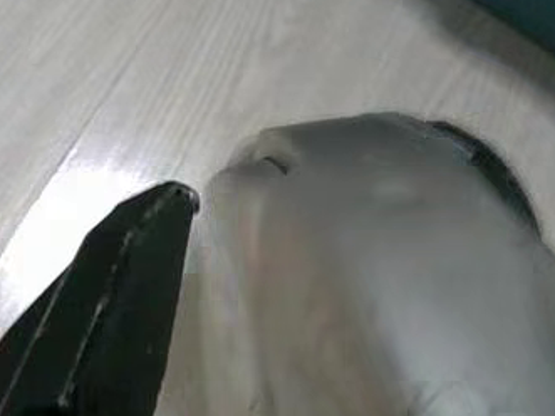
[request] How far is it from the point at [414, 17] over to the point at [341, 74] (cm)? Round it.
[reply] ~8 cm
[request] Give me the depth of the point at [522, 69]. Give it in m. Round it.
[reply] Approximately 0.54 m.
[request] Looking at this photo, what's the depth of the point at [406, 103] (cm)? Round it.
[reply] Looks like 52 cm.
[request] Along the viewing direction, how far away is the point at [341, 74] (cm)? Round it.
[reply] Depth: 51 cm.
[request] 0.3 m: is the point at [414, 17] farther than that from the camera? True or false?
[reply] true
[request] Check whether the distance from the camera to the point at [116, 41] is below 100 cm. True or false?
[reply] true
